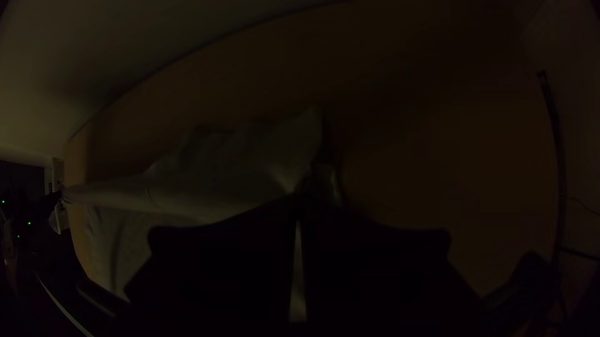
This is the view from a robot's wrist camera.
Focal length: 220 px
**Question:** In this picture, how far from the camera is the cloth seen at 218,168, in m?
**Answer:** Estimated at 0.184 m.

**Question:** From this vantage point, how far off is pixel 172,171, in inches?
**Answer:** 7.6 in.

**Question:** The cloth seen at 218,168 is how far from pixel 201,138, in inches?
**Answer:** I'd say 1.9 in.

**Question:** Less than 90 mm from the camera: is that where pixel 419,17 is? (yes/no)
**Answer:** No.

